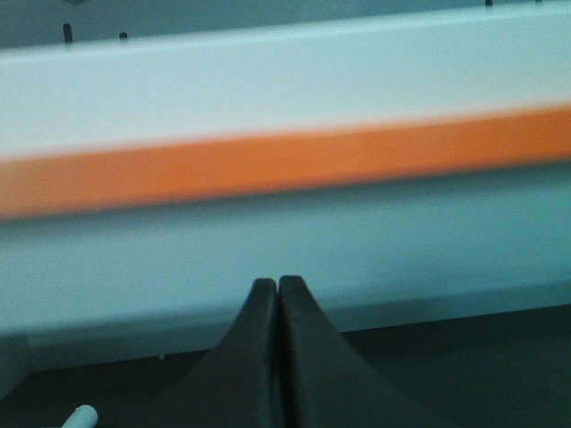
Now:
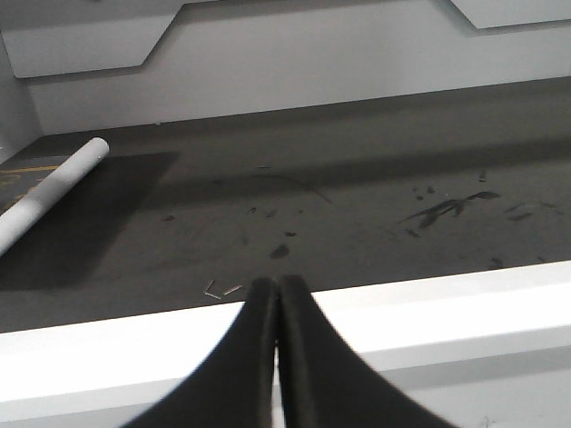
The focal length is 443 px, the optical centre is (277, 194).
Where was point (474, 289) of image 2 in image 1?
out of view
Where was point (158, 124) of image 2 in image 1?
[161, 357]
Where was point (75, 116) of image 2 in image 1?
[70, 349]
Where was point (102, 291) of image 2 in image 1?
out of view
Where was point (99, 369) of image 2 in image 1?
out of view
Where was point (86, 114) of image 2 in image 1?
[83, 346]
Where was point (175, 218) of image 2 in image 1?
out of view
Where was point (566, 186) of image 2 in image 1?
out of view
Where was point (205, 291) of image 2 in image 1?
out of view
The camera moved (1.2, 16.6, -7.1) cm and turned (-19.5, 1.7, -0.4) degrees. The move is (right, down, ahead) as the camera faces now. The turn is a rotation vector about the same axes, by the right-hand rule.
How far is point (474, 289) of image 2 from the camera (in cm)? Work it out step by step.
Same point in image 1: out of view, so can't triangulate
Estimated depth ≈ 33.2 cm
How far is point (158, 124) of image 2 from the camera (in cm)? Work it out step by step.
Same point in image 1: (161, 357)
Lens distortion: small
Corrected for the turn = (161, 357) rotated by (19.5, -1.7, 0.4) degrees = (154, 199)
Disparity in y = 199 − 124 = 75 px
Pixels from centre = 199 − 194 = 5 px
Depth = (focal length × move down − pixels from centre × move ahead) / disparity = (443 × 16.6 − 5 × (-7.1)) / 75 = (7353.8 − (-35.5)) / 75 = 7389.3 / 75 = 98.5 cm
